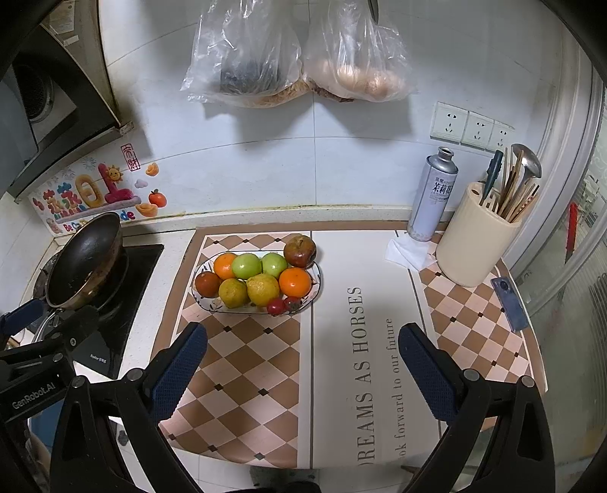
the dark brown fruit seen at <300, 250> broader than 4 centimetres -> Yes
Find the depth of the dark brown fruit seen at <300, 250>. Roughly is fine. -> ~44 centimetres
